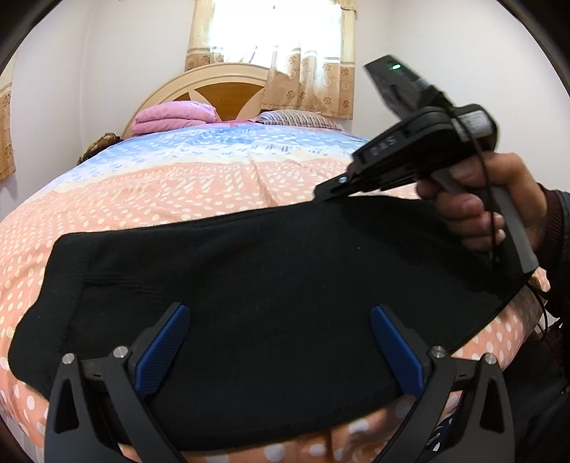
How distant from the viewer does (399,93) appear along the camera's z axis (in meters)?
0.117

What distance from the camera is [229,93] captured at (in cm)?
142.8

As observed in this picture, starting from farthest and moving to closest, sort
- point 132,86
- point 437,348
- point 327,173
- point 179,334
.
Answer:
point 132,86, point 327,173, point 179,334, point 437,348

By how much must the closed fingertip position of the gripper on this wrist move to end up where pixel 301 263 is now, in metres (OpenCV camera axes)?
(0.015, -0.023, 0.002)

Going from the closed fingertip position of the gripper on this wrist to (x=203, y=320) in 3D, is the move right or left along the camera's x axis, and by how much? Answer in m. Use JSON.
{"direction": "left", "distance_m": 0.038}

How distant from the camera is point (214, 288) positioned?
117mm

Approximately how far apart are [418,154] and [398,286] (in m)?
0.086

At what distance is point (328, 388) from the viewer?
76mm

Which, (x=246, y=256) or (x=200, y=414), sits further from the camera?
(x=246, y=256)

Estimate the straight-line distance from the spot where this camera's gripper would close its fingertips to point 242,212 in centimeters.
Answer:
8.0

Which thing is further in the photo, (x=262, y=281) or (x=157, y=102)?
(x=157, y=102)

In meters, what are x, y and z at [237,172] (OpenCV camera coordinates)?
(-0.066, -0.116, 0.339)

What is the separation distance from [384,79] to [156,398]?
242 mm

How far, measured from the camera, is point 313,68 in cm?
138.9

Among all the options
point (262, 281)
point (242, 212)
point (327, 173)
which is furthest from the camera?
point (327, 173)

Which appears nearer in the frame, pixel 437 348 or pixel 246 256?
pixel 437 348

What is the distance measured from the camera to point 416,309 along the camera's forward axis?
0.356 feet

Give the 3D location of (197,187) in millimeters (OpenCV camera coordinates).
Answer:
(-112, -78, 283)

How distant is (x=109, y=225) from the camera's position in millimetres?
185

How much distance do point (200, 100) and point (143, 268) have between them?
1.820 metres

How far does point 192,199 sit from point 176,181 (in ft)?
0.277

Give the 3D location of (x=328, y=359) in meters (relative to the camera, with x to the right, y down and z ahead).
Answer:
(0.023, 0.052, 0.087)

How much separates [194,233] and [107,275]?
0.068 metres

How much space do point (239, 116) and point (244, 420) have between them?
1.889 m

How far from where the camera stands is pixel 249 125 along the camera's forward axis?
1.140m

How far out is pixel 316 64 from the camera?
137.9cm

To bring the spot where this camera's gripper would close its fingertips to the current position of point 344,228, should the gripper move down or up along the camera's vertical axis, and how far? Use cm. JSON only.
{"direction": "up", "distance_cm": 4.6}
